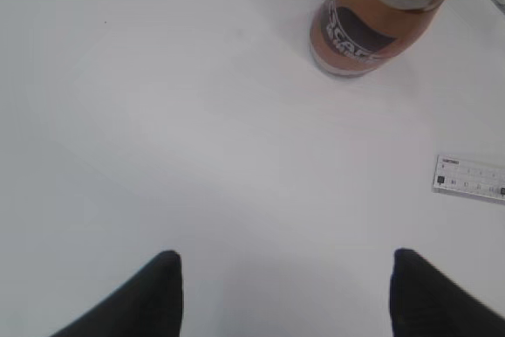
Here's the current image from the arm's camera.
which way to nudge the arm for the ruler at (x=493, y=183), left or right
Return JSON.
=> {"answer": "right"}
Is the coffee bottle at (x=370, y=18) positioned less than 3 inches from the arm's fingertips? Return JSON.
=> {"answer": false}
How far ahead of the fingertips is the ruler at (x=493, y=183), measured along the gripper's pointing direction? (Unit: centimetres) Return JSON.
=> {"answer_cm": 20.7}
